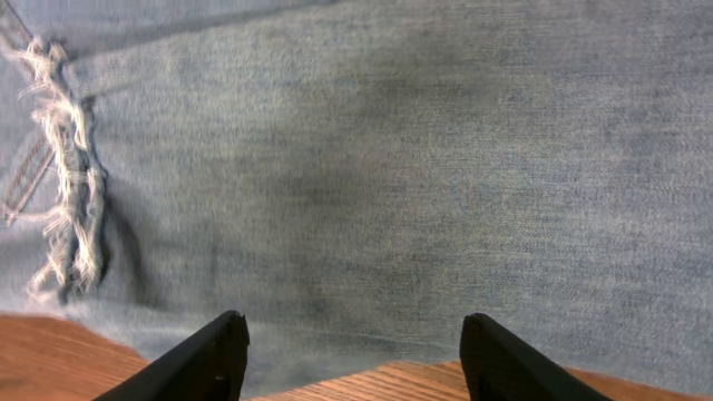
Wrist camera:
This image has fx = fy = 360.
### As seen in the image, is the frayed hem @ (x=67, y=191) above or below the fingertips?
above

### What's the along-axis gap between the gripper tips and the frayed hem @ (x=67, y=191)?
~110 millimeters

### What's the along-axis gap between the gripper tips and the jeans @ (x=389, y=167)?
~105 millimeters

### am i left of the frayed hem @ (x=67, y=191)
no

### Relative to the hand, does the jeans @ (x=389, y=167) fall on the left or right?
right

